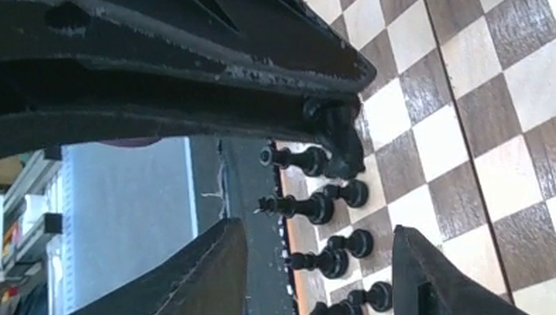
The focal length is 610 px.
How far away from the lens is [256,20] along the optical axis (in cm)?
16.3

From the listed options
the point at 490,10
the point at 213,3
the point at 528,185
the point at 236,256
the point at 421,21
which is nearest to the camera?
the point at 236,256

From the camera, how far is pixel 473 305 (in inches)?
3.42

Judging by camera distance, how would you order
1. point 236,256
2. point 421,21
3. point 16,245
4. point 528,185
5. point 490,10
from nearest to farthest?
point 236,256, point 528,185, point 490,10, point 421,21, point 16,245

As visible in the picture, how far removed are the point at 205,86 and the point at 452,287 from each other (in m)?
0.093

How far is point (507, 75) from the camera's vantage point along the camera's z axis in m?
0.258

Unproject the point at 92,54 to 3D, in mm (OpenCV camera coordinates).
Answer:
(-42, -24, 144)

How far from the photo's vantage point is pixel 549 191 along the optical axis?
23.5cm

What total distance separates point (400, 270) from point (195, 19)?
0.082 meters

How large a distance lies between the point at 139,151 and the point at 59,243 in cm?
28.1

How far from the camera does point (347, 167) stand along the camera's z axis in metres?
0.164

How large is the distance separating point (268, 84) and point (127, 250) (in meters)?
0.546

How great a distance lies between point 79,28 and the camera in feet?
0.457

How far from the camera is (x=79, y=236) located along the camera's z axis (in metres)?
0.805

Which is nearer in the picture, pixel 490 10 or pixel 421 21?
pixel 490 10

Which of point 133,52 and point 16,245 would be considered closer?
point 133,52

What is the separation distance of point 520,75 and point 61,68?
0.185m

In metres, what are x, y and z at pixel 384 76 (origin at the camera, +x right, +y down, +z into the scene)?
(0.059, -0.044, 0.325)

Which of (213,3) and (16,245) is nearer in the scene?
(213,3)

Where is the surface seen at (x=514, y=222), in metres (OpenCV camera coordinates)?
(0.100, 0.028, 0.247)

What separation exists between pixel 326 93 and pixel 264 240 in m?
0.301

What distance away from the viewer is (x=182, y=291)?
0.330 ft

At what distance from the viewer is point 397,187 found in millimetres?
308
